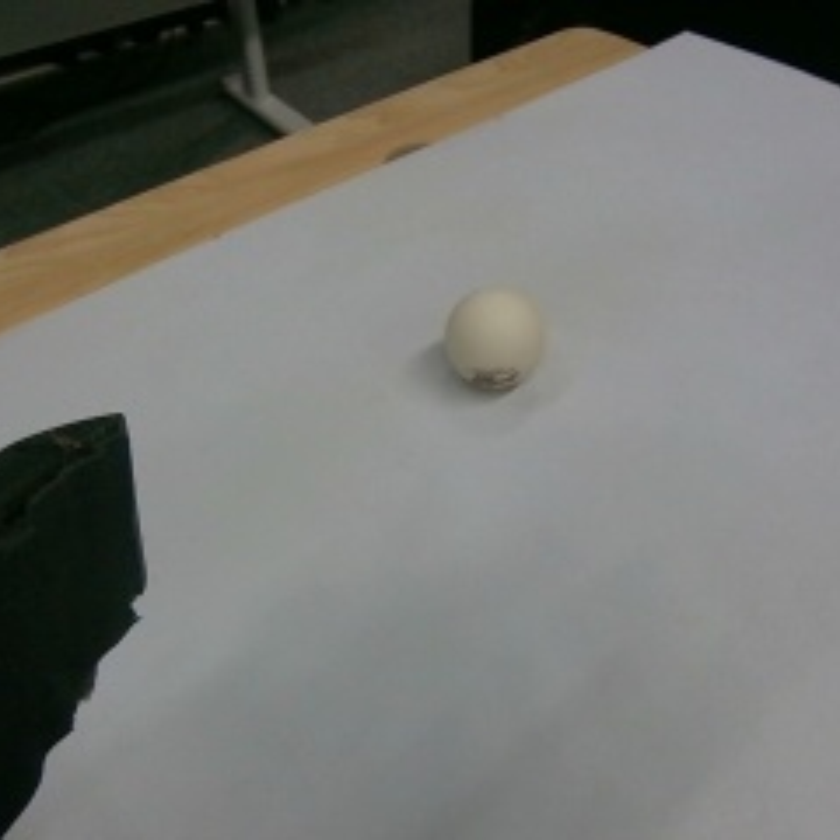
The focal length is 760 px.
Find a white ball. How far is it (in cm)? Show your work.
Pixel: (495, 323)
Edges: (495, 288), (495, 390)
Span in pixels = 390 - 288 = 102 px
Physical span ≈ 4.0 cm
Distance = focal length * physical span / span in pixels = 760 * 4.0 / 102 = 29.8 cm
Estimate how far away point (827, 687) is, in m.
0.232
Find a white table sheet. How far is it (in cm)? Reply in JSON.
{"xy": [516, 624], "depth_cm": 24.5}
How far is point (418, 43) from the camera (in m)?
2.067
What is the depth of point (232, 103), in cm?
184.0
